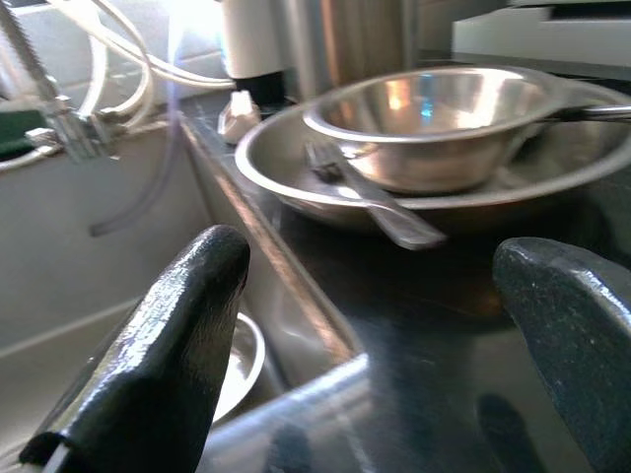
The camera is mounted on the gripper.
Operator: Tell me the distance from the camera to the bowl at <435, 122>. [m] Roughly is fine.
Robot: 0.22
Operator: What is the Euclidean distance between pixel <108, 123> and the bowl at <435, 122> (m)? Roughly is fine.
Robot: 0.26
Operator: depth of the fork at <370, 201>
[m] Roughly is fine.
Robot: 0.14
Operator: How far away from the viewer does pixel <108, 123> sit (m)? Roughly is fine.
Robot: 0.32
